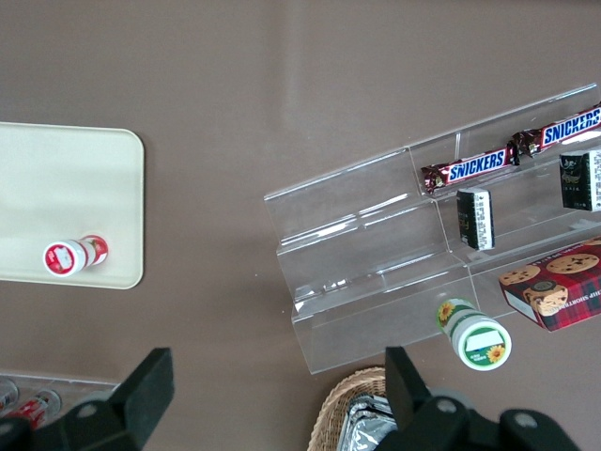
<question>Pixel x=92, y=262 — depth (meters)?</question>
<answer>about 0.564 m</answer>
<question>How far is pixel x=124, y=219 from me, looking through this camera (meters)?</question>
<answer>about 0.604 m</answer>
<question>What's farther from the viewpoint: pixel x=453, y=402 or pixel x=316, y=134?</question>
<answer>pixel x=316, y=134</answer>
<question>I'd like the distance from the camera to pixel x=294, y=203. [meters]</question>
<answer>about 0.586 m</answer>
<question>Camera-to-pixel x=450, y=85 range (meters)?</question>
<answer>about 0.557 m</answer>
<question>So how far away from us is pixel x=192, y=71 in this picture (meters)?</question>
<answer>about 0.568 m</answer>
